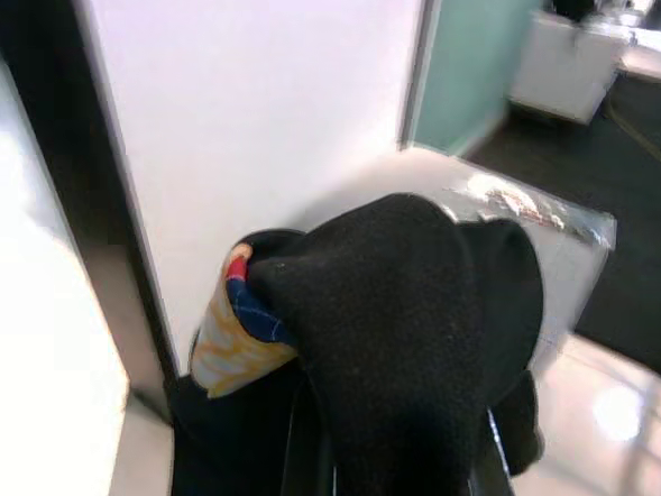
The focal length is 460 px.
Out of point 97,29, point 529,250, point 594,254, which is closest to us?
point 529,250

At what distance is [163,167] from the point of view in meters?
0.608

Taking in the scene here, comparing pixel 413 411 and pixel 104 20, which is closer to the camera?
pixel 413 411

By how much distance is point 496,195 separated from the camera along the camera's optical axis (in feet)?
3.385

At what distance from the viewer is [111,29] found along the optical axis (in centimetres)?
47.6

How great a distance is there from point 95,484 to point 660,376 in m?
1.235

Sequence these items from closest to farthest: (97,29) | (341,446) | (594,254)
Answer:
1. (341,446)
2. (97,29)
3. (594,254)

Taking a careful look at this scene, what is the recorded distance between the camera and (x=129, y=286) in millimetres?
637

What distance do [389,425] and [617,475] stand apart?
106.8 cm

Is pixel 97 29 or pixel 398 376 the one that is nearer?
pixel 398 376

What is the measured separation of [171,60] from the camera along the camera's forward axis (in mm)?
551

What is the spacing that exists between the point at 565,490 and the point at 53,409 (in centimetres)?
100.0

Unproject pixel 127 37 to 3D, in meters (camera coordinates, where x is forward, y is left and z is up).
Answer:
(0.494, 0.220, 0.229)

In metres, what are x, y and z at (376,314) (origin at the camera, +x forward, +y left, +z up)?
(0.066, -0.007, -0.010)

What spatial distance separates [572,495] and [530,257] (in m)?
0.972

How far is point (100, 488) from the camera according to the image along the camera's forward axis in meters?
0.844

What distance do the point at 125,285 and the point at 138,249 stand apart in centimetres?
6.8

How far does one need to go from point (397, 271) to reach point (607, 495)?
40.71 inches

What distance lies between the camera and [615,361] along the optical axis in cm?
108.0

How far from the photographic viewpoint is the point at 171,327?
29.79 inches

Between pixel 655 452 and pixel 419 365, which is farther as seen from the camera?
pixel 655 452

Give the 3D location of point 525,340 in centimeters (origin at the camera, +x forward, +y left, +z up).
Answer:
(8.2, -3.6, -1.7)

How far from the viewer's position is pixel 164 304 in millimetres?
720
